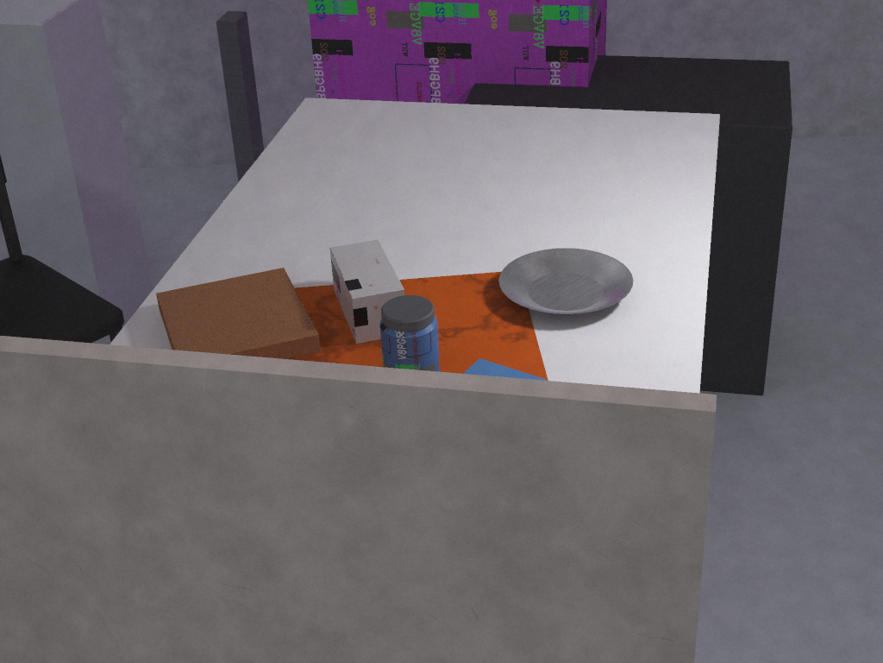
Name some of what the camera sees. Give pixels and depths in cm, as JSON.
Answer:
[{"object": "plate", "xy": [566, 280], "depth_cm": 168.2}, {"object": "jar", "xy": [410, 334], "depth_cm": 144.0}]

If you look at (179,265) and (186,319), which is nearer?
(186,319)

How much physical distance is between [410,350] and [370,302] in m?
0.132

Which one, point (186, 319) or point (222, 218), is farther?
point (222, 218)

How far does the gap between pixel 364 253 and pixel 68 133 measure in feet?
5.419

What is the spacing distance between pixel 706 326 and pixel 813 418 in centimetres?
32.4

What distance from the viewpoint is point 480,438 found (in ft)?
2.907

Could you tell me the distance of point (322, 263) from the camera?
5.780ft

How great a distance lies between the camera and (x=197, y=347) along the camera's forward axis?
60.62 inches

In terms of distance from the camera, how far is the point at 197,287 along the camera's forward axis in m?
1.664

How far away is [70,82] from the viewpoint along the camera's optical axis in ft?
9.951

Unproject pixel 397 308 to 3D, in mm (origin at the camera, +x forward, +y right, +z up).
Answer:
(1456, -51, 26)

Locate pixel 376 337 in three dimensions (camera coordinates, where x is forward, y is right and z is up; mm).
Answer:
(1582, -81, -7)

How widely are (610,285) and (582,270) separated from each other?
54mm

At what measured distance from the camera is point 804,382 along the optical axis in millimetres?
3079

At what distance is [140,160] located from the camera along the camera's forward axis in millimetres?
4308

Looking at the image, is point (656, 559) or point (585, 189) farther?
point (585, 189)

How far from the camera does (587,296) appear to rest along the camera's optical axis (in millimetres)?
1646
